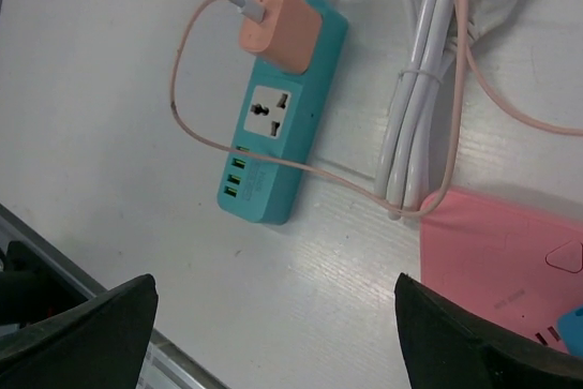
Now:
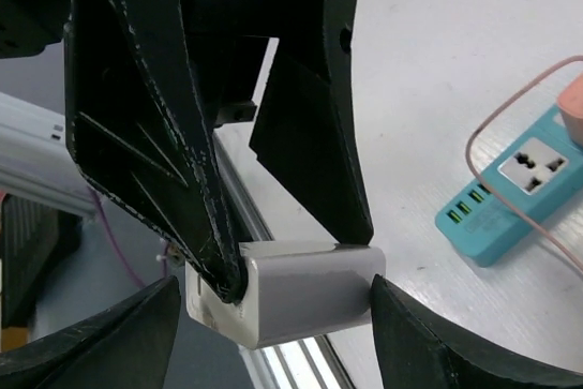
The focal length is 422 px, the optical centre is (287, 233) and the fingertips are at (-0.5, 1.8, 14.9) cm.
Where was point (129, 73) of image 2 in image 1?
out of view
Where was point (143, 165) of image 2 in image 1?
out of view
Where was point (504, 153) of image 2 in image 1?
[242, 112]
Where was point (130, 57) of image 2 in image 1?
out of view
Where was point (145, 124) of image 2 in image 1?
out of view
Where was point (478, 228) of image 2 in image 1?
[252, 192]
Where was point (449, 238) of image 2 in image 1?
[236, 213]
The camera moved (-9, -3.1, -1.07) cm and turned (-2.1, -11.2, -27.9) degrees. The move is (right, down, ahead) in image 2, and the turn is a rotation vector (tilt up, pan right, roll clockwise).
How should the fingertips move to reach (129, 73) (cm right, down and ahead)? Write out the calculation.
In image 1: out of view, so can't triangulate
Depth by eye ≈ 13.5 cm
Right of the camera = (x − centre x) × depth ÷ focal length = (129 − 287) × 13.5 ÷ 422 = -5.1 cm
Down from the camera = (y − centre y) × depth ÷ focal length = (73 − 233) × 13.5 ÷ 422 = -5.1 cm
From the fingertips = (right, down, depth) − fingertips = (-5.1, -5.1, 13.5) − (-0.5, 1.8, 14.9) = (-4.6, -6.9, -1.4) cm
Is that point where the fingertips would close? no
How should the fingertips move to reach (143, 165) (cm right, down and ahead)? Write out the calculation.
In image 1: out of view, so can't triangulate
Depth by eye ≈ 14.6 cm
Right of the camera = (x − centre x) × depth ÷ focal length = (143 − 287) × 14.6 ÷ 422 = -5.0 cm
Down from the camera = (y − centre y) × depth ÷ focal length = (165 − 233) × 14.6 ÷ 422 = -2.4 cm
From the fingertips = (right, down, depth) − fingertips = (-5.0, -2.4, 14.6) − (-0.5, 1.8, 14.9) = (-4.5, -4.2, -0.3) cm
Is that point where the fingertips would close? no
